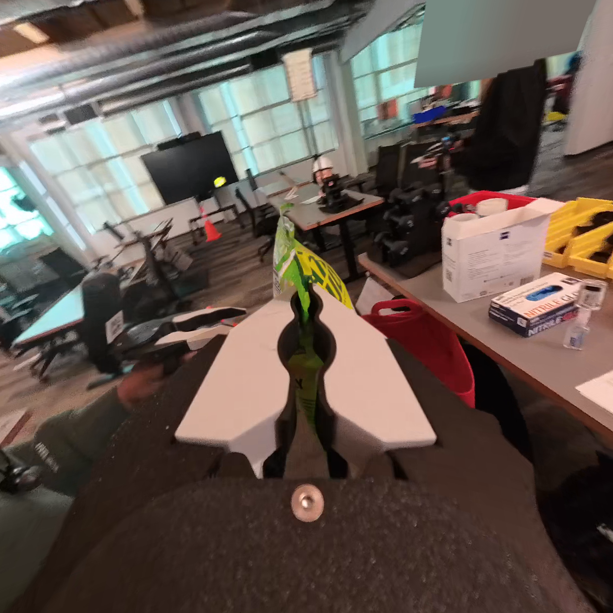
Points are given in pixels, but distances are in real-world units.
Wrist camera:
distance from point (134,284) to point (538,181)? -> 499cm
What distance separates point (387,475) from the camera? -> 6cm
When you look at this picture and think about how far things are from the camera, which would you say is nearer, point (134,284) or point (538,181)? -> point (134,284)
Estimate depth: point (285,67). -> 239cm
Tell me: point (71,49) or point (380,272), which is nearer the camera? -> point (380,272)
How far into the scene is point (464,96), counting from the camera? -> 345cm
